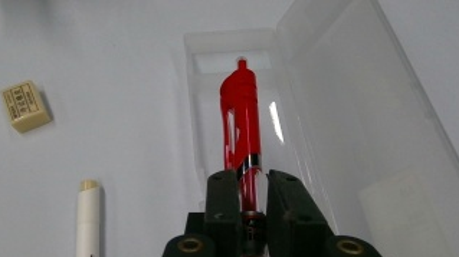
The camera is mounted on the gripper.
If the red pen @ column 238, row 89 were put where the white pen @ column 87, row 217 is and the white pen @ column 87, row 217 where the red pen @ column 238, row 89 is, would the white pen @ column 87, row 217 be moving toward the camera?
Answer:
Yes
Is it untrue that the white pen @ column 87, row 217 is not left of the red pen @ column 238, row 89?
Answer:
Yes
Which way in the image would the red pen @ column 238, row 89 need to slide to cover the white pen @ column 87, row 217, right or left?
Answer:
Left
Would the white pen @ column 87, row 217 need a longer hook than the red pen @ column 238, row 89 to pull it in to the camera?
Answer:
Yes
